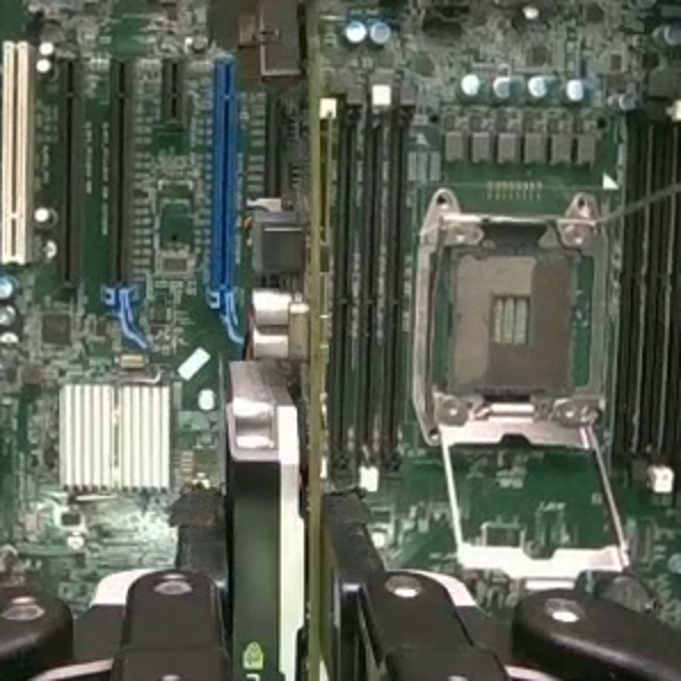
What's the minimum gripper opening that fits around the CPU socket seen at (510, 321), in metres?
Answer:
0.08 metres, roughly.
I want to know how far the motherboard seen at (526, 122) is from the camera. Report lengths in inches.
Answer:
Roughly 14 inches.
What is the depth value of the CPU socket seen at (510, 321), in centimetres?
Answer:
Estimated at 36 centimetres.
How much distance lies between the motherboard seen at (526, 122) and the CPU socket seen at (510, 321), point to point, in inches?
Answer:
3 inches or so.
